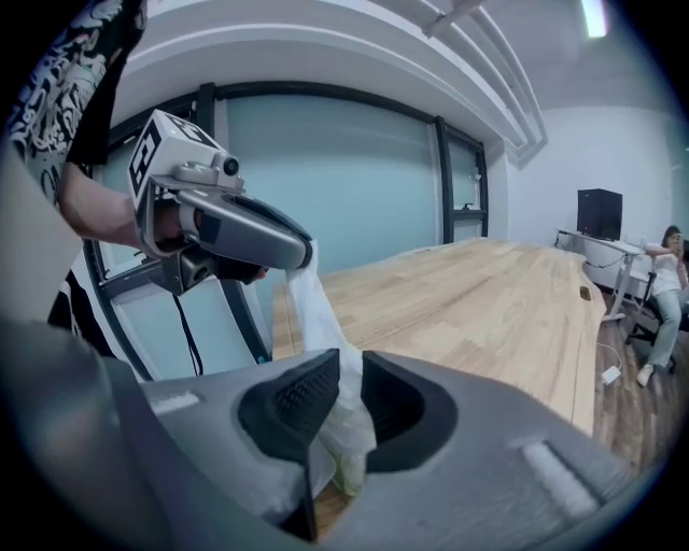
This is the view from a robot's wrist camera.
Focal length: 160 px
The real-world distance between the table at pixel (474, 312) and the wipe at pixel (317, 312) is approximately 32.3 cm.
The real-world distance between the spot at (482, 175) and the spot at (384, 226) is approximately 162.3 cm.
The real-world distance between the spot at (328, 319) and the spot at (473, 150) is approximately 246.4 cm.
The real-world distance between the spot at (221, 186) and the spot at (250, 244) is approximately 8.7 cm.
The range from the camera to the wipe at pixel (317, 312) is 11.7 cm.
